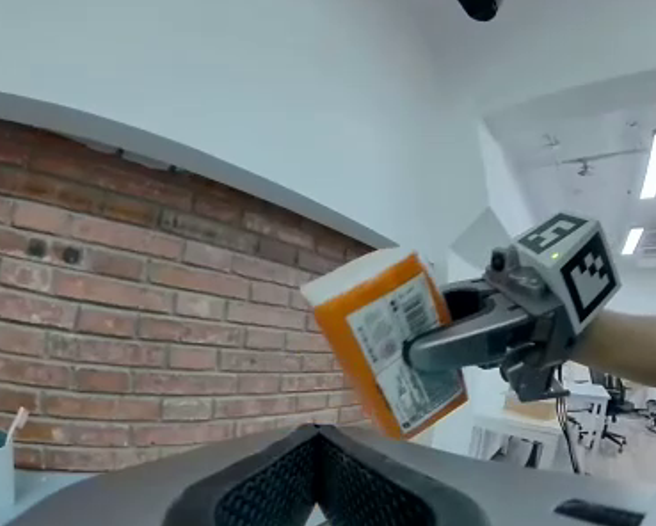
### Find the pack. Give the pixel, then the depth in centimetres. If it isn't there, say "None".
x=395, y=338, 19.3 centimeters

